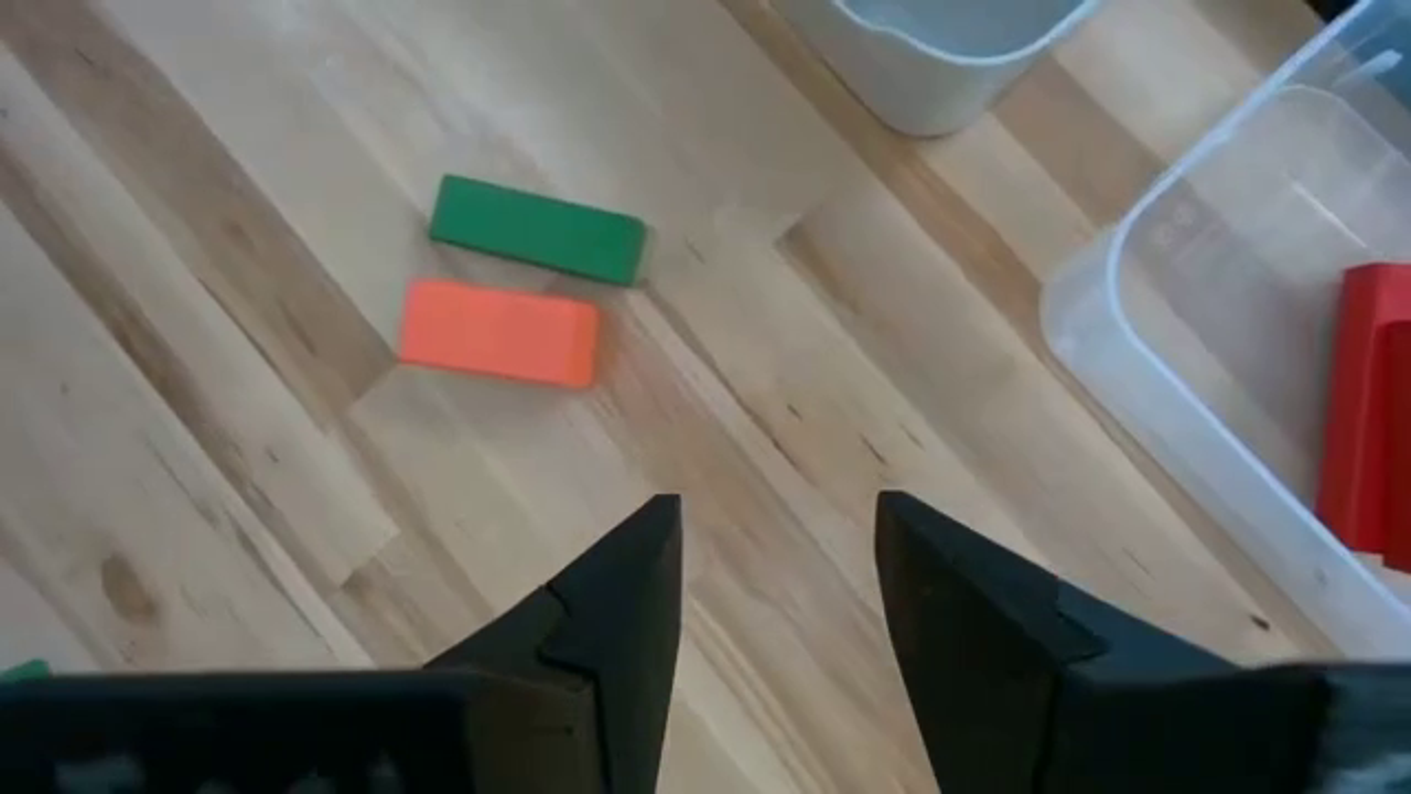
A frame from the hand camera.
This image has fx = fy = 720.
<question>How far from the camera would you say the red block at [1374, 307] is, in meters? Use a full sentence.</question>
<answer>In camera coordinates, the red block at [1374, 307] has a depth of 0.22 meters.</answer>
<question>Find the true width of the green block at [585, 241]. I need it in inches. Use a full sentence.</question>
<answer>Side to side, the width of the green block at [585, 241] is about 1 inch.</answer>
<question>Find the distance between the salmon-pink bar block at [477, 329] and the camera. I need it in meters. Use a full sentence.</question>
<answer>From the lens, the salmon-pink bar block at [477, 329] is about 0.24 meters away.</answer>
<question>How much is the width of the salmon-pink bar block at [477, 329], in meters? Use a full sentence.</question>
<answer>In reality, the salmon-pink bar block at [477, 329] is 0.03 meters wide.</answer>
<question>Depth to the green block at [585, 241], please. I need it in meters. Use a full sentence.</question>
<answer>The range from the camera to the green block at [585, 241] is 0.25 meters.</answer>
